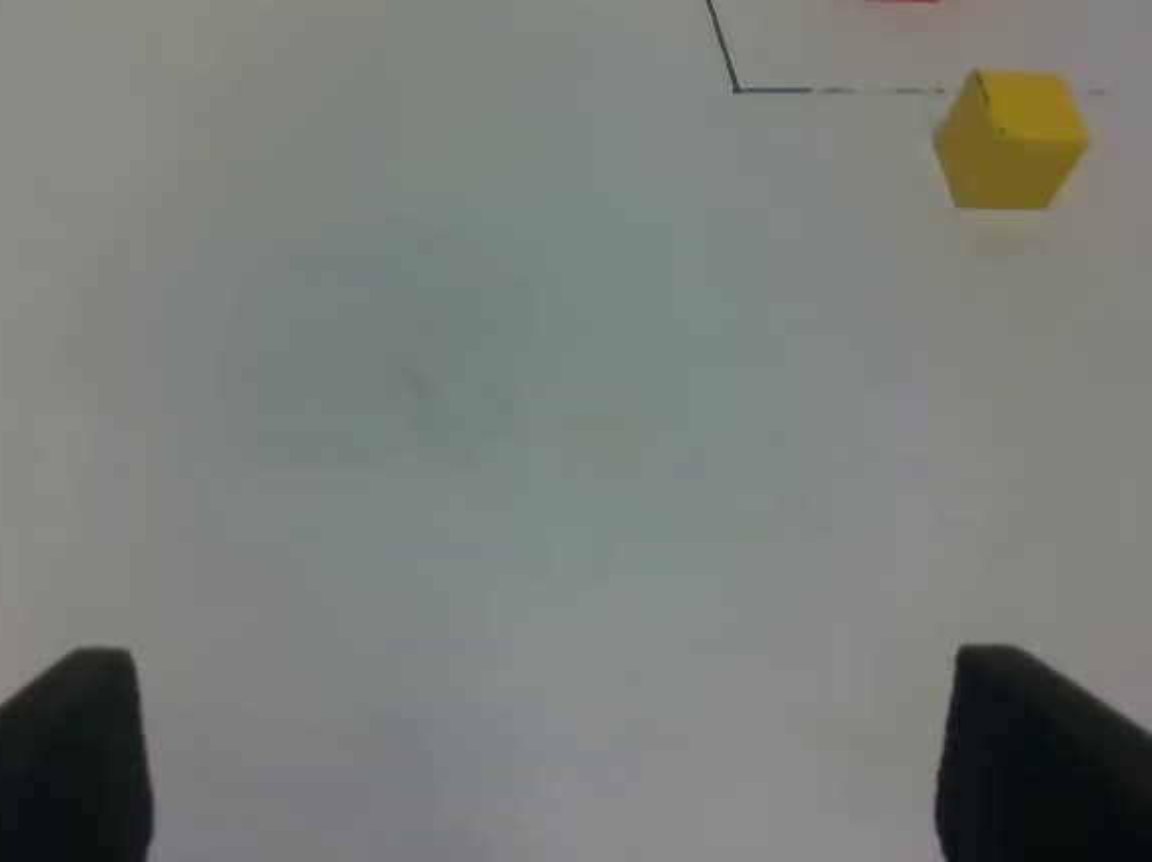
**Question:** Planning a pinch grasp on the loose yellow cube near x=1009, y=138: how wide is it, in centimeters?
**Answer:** 6.1

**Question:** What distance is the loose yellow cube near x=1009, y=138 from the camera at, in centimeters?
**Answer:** 46.8

